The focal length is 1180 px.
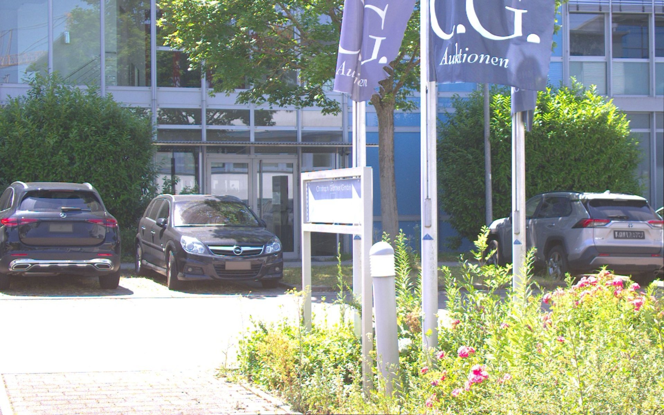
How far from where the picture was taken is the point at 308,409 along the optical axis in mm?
8284

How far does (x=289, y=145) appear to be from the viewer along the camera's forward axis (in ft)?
90.3

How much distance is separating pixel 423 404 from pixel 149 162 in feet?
59.1

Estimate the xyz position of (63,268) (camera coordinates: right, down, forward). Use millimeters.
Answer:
(-3901, 955, 17326)

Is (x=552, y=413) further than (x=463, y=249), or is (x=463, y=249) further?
(x=463, y=249)

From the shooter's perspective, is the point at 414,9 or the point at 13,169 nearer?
the point at 414,9

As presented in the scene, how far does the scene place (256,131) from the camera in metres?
33.4

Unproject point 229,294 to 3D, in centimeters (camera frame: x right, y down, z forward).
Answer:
(-150, 135, 1765)

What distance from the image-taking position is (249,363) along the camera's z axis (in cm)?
1026

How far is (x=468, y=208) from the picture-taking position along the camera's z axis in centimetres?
2682

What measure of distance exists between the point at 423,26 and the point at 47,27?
21.5m

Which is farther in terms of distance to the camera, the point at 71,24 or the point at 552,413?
the point at 71,24

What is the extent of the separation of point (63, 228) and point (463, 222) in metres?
12.2

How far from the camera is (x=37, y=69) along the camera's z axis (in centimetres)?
2918

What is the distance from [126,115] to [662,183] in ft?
48.9

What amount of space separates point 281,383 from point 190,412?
79 cm

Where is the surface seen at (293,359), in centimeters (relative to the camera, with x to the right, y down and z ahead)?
(-26, 111, 846)

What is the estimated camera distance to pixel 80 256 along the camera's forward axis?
17.3 m

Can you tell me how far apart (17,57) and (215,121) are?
607cm

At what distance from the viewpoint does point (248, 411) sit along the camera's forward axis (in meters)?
8.35

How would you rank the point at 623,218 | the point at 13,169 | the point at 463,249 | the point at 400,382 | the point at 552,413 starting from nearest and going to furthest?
the point at 552,413 → the point at 400,382 → the point at 623,218 → the point at 13,169 → the point at 463,249

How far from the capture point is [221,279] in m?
17.9

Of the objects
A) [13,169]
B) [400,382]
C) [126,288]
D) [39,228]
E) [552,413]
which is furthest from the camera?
[13,169]
